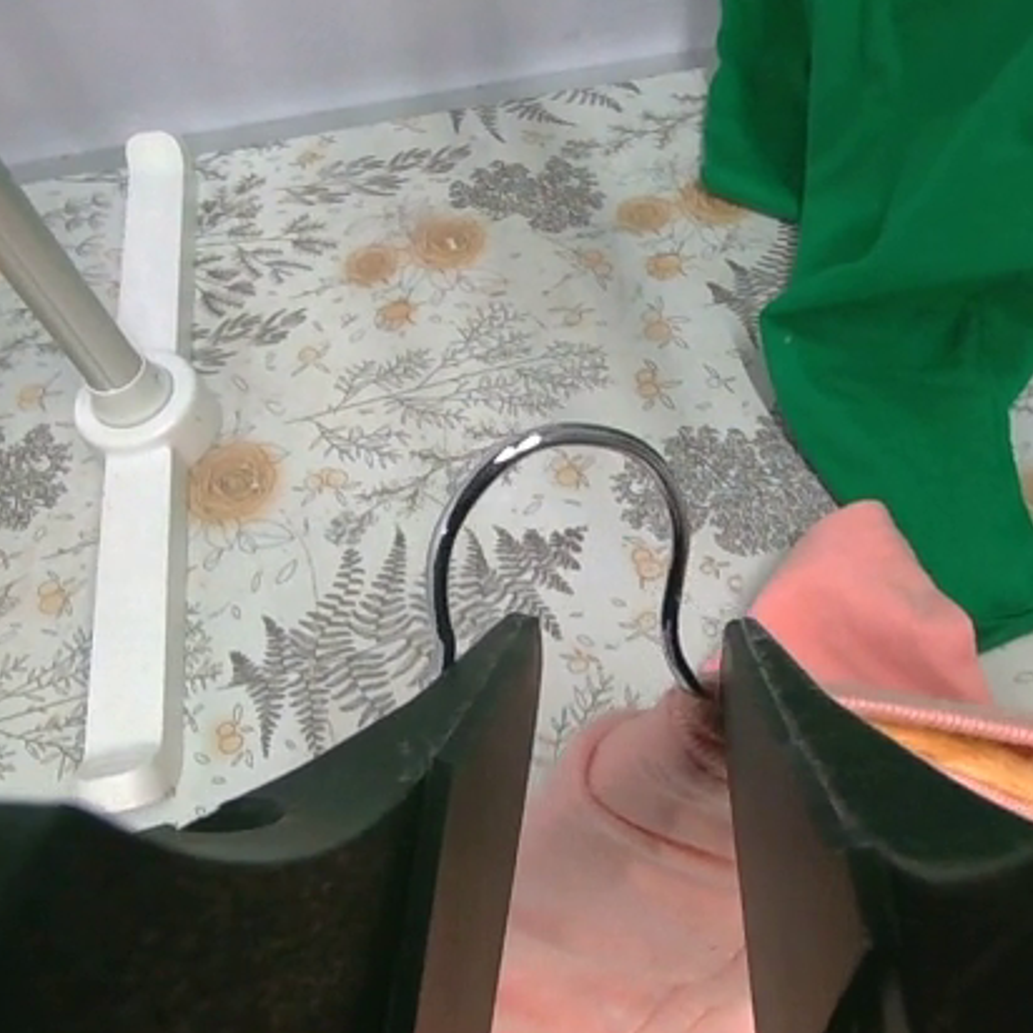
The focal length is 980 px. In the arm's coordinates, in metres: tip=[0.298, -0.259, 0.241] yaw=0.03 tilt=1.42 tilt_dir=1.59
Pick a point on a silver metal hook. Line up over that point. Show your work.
Silver metal hook: at (572, 427)
Where the gripper would land: (615, 909)
Offset right in the picture ~ -0.021 m
Offset up in the picture ~ 0.203 m
Picture right, in the arm's axes = (cos(yaw), sin(yaw)) = (cos(0.03), sin(0.03)) = (1.000, 0.030)
Picture up, in the arm's axes = (-sin(yaw), cos(yaw)) = (-0.030, 1.000)
Move = offset right * picture right + offset up * picture up = -0.021 * (1.000, 0.030) + 0.203 * (-0.030, 1.000) = (-0.027, 0.202) m
Goal = tip + move = (0.298, -0.259) + (-0.027, 0.202) = (0.271, -0.057) m
Distance to move = sqrt((-0.027)**2 + 0.202**2) = 0.204 m
Lined up to begin with (within 0.02 m)? 0.204 >= 0.02, so no
